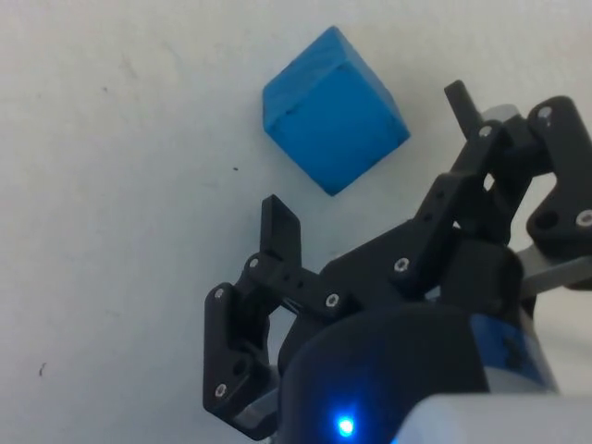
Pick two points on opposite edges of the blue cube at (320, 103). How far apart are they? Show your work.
Real span ≈ 6.6 cm
Opposite edges: (289, 64), (371, 166)
Span in the image = √((371 - 289)² + (166 - 64)²) = 131 px
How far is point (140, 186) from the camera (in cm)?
32.2
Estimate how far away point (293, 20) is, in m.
0.274
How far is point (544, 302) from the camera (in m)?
0.392
